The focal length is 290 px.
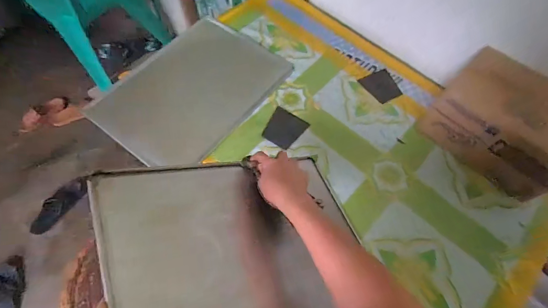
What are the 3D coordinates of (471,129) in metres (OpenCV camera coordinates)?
(0.423, -0.052, 0.630)

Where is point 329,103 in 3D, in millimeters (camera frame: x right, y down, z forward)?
(150, -136, 799)

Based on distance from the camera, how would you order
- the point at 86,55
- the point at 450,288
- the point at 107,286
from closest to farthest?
the point at 107,286 → the point at 450,288 → the point at 86,55

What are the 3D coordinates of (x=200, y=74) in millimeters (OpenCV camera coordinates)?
(-207, -225, 830)

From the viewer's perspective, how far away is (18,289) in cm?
118.8

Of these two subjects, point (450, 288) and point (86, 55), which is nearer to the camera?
point (450, 288)

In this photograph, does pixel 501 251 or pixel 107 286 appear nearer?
pixel 107 286

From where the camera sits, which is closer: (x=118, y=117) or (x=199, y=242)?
(x=199, y=242)

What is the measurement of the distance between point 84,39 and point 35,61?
3.223ft

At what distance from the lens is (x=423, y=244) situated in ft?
1.934

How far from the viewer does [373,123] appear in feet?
2.462

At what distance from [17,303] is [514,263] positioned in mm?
1665

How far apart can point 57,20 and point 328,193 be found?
1.480m

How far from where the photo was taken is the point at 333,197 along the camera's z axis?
65.0cm

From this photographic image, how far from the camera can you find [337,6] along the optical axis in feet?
2.976

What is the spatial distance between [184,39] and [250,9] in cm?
22.8

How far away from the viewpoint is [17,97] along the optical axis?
200.3 cm

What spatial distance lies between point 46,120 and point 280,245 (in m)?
1.650

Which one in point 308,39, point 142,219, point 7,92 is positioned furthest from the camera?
point 7,92

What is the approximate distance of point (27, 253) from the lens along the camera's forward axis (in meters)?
1.355

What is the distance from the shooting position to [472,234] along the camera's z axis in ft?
2.095

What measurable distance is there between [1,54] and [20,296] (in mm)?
1583

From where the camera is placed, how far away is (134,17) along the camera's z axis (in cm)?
173.4
